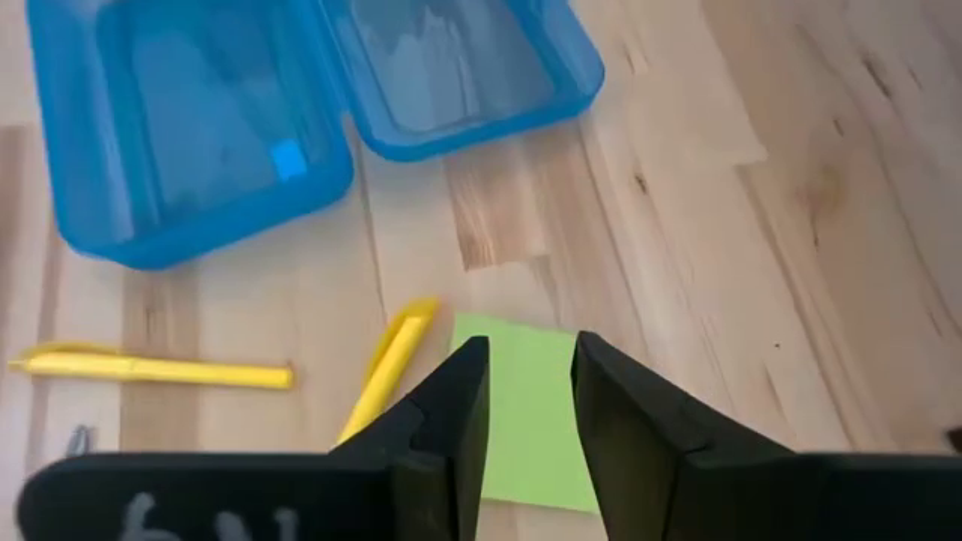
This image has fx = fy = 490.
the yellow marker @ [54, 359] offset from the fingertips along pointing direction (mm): 106
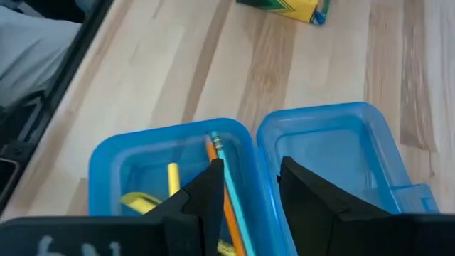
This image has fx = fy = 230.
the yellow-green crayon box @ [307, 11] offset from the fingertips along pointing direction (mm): 218
